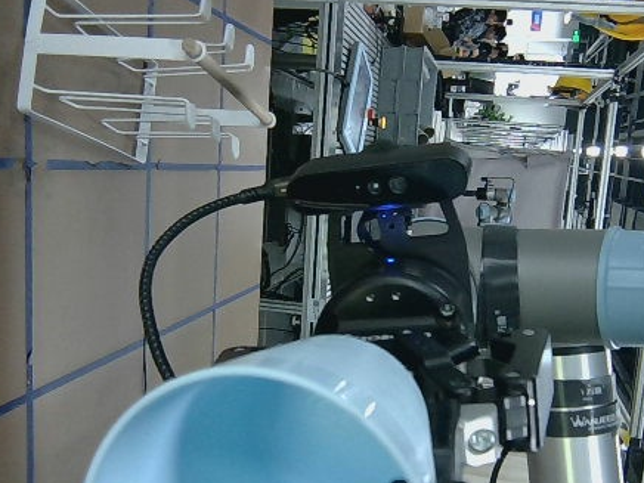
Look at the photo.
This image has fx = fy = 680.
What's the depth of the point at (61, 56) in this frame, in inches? 29.2 in.
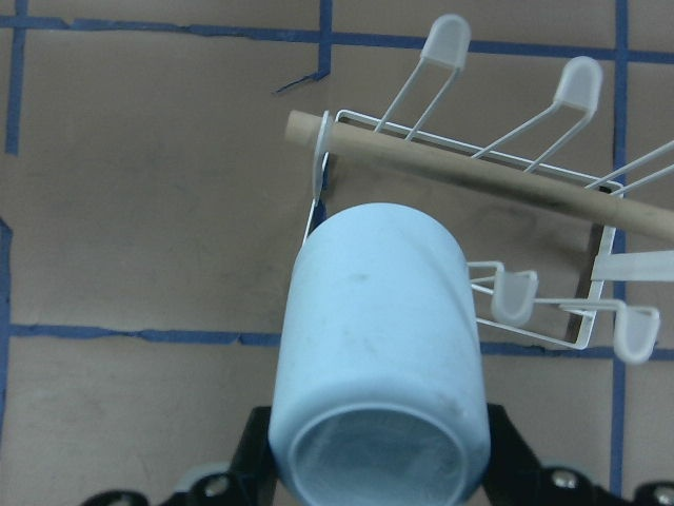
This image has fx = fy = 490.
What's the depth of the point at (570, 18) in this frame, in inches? 15.2 in.
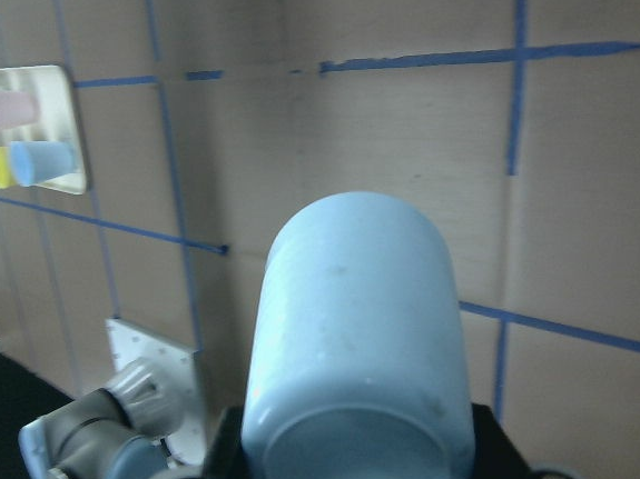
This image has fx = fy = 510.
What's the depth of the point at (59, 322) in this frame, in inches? 44.2 in.
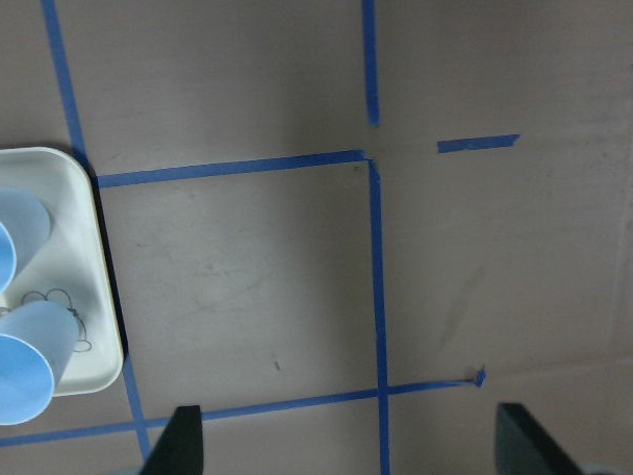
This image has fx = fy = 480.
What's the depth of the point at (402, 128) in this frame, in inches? 16.1 in.
